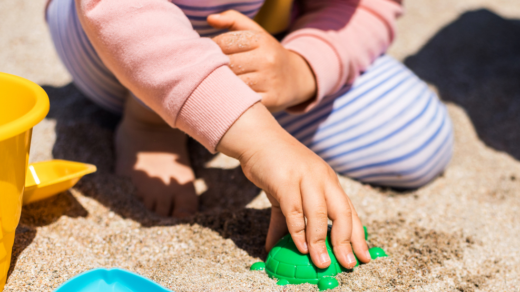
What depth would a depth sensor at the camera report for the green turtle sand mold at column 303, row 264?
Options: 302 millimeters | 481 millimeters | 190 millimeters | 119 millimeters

481 millimeters

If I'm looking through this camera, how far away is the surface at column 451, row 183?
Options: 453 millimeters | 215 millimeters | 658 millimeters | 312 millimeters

658 millimeters

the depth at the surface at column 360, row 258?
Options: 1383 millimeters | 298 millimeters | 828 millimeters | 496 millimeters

496 millimeters

